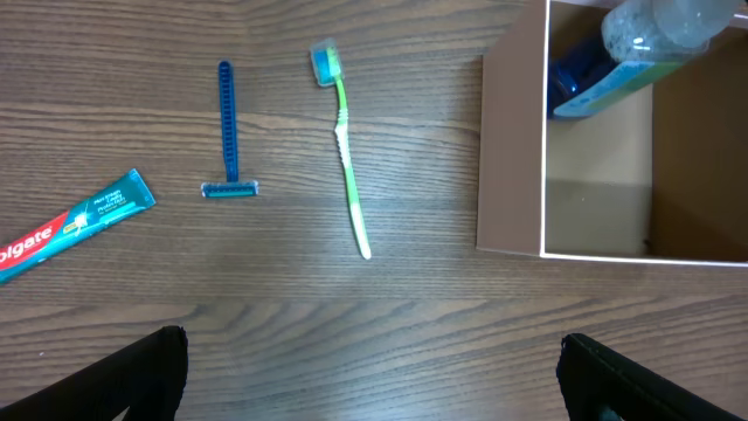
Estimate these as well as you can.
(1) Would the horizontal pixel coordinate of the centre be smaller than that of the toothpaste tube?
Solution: no
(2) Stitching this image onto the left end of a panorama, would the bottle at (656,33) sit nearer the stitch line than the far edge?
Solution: yes
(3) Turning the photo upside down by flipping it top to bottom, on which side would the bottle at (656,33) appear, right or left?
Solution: right
